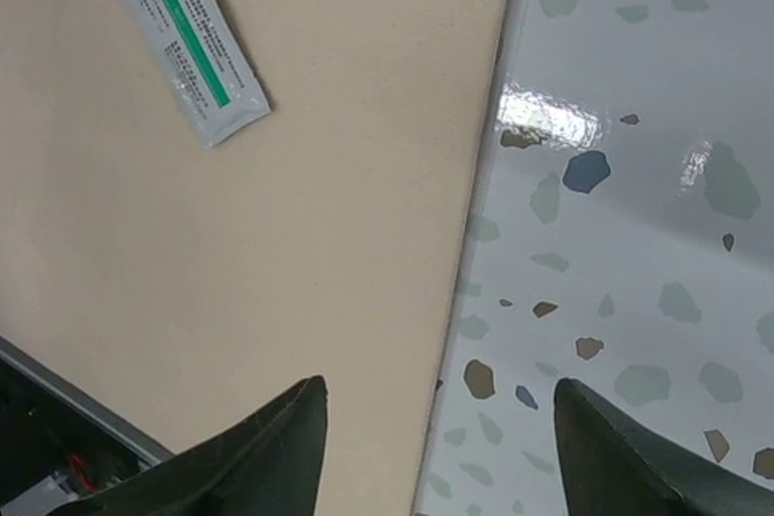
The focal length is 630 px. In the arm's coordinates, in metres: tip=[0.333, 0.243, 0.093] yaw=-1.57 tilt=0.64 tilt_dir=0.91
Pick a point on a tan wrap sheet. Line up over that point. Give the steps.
Tan wrap sheet: at (181, 278)
Where the gripper would land: (565, 267)
Offset right in the image ≈ -0.202 m
Offset up in the image ≈ -0.051 m
Image right, in the arm's axes = (cos(yaw), sin(yaw)) = (cos(-1.57), sin(-1.57)) = (0.001, -1.000)
Image up, in the arm's axes = (-sin(yaw), cos(yaw)) = (1.000, 0.001)
Move = offset right × image right + offset up × image up = -0.202 × (0.001, -1.000) + (-0.051) × (1.000, 0.001) = (-0.051, 0.202) m
Goal = tip + move = (0.333, 0.243) + (-0.051, 0.202) = (0.282, 0.445) m
Length of the move = √((-0.051)² + 0.202²) = 0.208 m
Lined up already (within 0.02 m)? 0.208 ≥ 0.02, so no
